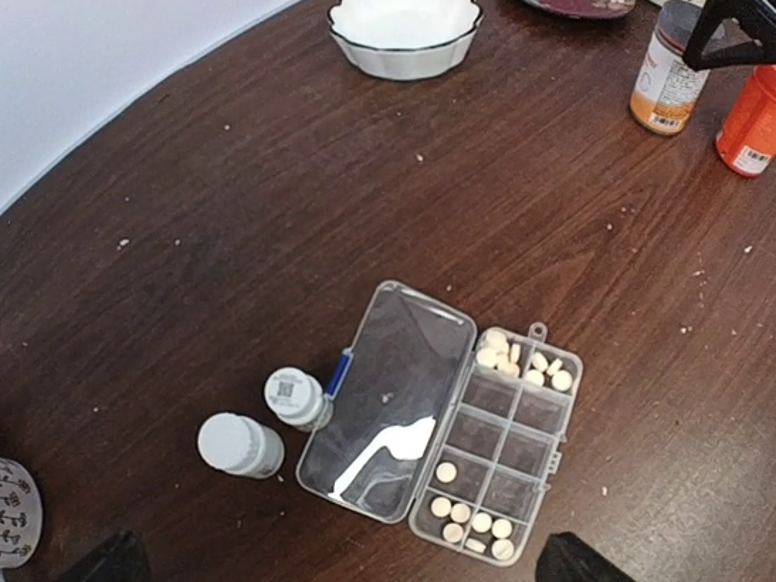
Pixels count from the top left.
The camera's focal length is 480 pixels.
**Question:** A hand reaching in from which edge of the photo is more likely to knock the pills at column 536, row 362, right or left?
**Answer:** Right

**Question:** Would the pills at column 536, row 362 be on the left or right hand side of a person looking over the camera's shoulder?
**Answer:** Right

